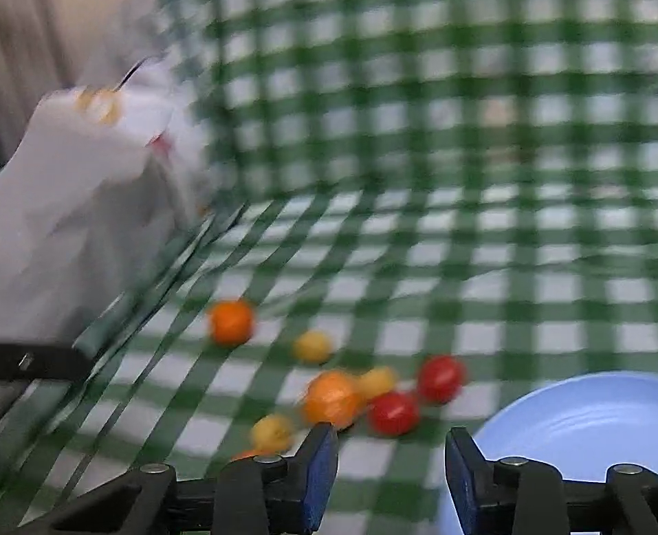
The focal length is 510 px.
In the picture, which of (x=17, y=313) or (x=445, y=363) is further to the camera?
(x=17, y=313)

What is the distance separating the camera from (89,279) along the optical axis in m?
0.461

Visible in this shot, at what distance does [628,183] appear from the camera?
53.9 cm

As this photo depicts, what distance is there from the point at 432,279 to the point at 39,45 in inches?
36.39

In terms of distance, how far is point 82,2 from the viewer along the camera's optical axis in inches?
32.12

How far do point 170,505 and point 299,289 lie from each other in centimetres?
41.8

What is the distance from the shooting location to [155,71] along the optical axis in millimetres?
631

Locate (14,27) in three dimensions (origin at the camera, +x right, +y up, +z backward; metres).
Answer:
(-0.640, 0.489, -0.801)

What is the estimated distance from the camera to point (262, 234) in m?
0.613

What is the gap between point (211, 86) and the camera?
0.620m

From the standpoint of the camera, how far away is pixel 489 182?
597 millimetres

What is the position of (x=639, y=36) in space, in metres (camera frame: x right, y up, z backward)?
(0.342, 0.277, -0.466)

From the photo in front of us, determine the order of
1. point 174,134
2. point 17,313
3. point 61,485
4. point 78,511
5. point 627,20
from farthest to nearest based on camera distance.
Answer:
point 174,134
point 627,20
point 17,313
point 61,485
point 78,511

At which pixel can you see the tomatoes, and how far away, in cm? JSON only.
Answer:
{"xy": [393, 413], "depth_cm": 33.3}

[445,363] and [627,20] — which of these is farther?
[627,20]

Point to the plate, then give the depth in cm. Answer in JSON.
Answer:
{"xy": [637, 441], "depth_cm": 27.7}

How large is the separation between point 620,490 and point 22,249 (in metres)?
0.473

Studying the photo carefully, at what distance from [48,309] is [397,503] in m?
0.336

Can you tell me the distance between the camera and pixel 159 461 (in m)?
0.351
